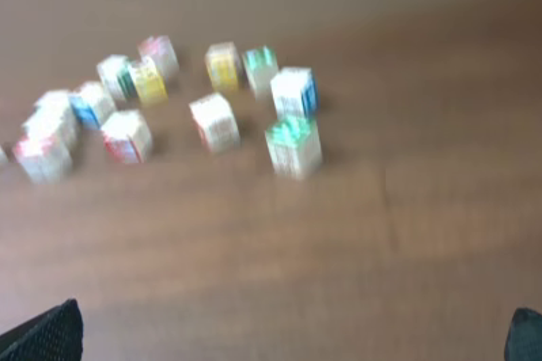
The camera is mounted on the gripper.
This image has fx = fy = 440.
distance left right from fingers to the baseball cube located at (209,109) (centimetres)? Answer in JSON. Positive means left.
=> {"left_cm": 7.7}
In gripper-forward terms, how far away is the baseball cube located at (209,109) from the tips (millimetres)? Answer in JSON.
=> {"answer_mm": 305}
